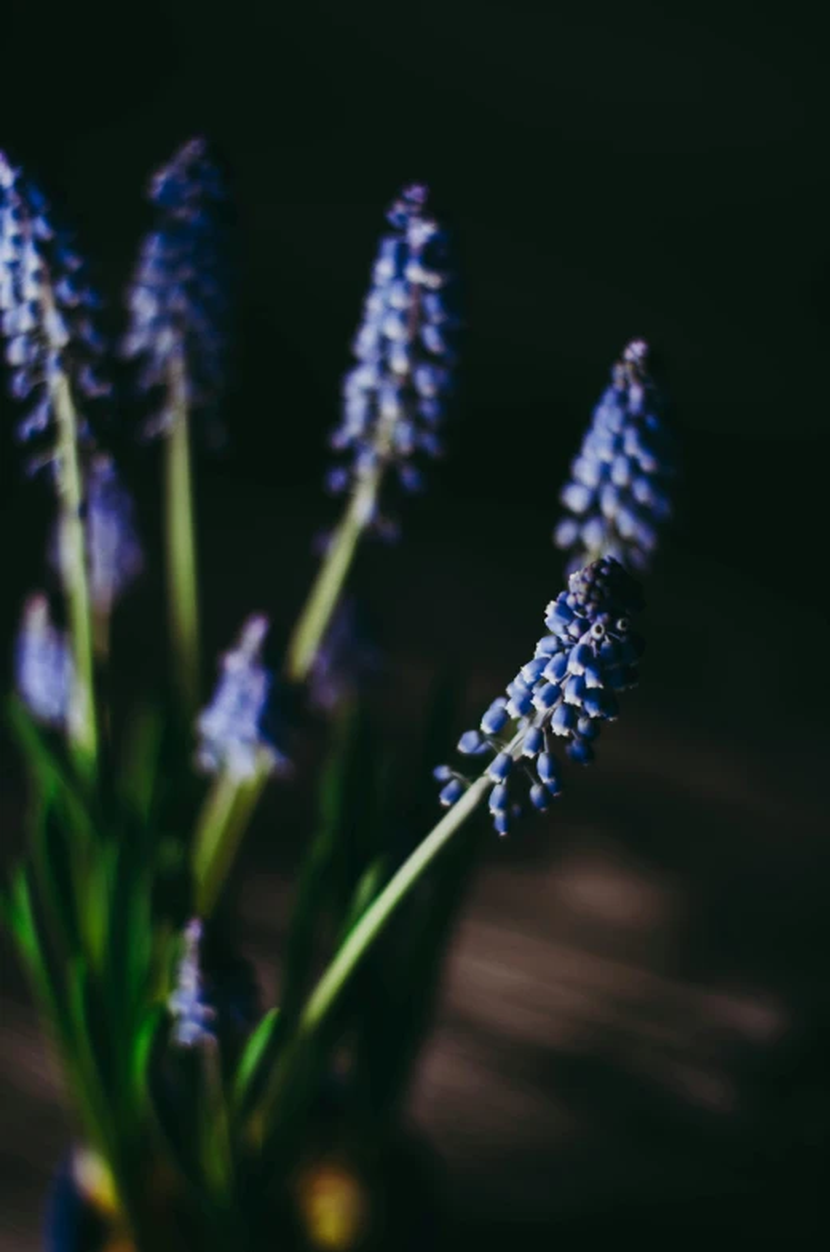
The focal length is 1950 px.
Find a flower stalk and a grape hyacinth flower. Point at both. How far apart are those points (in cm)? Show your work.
Flower stalk: pixel (74, 576), depth ≈ 27.6 cm
Grape hyacinth flower: pixel (181, 364), depth ≈ 28.1 cm
Offset across the image ≈ 3.4 cm
Depth offset = 28.1 - 27.6 = 0.5 cm
Straight-line distance = sqrt(offset across the image^2 + depth offset^2) = sqrt(3.4^2 + 0.5^2) = 3.4 cm
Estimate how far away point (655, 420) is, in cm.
25.1
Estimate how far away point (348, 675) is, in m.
0.323
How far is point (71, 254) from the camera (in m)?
0.253
